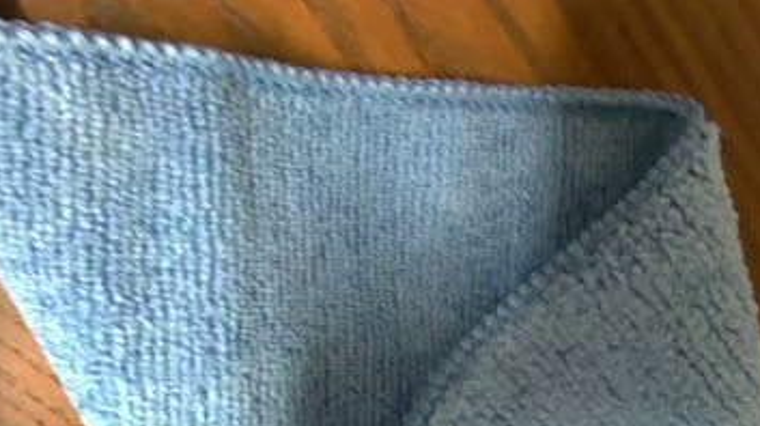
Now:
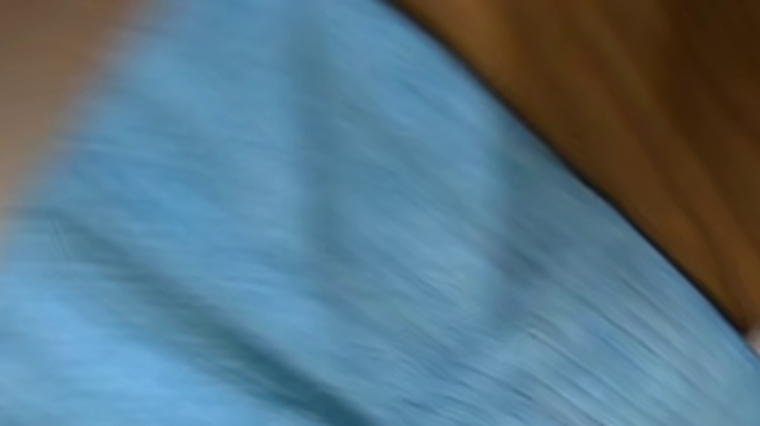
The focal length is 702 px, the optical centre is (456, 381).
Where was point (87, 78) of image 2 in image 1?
out of view
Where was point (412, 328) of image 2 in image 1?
out of view
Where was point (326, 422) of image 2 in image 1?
out of view
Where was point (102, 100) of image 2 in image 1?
out of view
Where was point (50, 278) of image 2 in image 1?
out of view
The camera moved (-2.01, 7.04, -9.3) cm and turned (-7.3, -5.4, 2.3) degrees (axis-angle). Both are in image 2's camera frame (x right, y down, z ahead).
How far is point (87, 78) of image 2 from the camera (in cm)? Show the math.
In image 1: out of view, so can't triangulate
Estimated depth ≈ 20.1 cm
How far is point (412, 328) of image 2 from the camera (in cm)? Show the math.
In image 1: out of view, so can't triangulate
Estimated depth ≈ 25.5 cm
